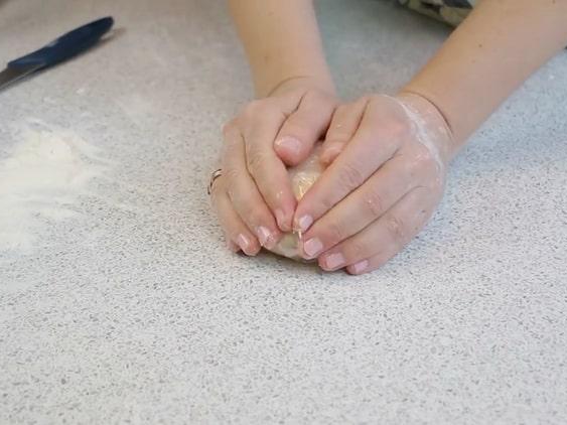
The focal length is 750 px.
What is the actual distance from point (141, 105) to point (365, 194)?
30cm

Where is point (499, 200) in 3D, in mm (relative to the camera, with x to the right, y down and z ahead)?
(161, -9, 563)

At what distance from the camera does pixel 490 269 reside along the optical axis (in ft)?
1.64

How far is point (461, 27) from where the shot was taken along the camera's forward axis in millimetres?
581

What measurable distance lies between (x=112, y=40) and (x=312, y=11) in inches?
10.6

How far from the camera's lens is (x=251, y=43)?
25.1 inches

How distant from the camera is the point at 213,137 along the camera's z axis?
0.65 m

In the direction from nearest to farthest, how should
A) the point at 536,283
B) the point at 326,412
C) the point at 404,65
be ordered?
the point at 326,412, the point at 536,283, the point at 404,65

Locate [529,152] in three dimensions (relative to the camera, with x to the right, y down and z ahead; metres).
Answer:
(0.20, -0.05, 0.62)

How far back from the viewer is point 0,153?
0.63m

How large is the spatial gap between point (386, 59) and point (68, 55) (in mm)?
321

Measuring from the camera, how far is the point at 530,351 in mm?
442

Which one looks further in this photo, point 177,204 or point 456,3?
point 456,3

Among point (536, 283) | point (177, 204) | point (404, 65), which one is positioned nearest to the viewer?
point (536, 283)

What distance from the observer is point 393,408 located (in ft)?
1.35

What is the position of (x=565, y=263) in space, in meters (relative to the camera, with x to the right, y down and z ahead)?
(0.19, 0.03, 0.50)

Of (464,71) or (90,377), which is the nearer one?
(90,377)

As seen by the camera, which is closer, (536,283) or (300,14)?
(536,283)

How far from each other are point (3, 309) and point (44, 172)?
0.16 metres

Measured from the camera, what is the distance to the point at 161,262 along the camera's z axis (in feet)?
1.69

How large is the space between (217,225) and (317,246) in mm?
103

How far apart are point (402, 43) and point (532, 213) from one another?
30 cm

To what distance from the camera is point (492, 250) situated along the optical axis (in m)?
0.52
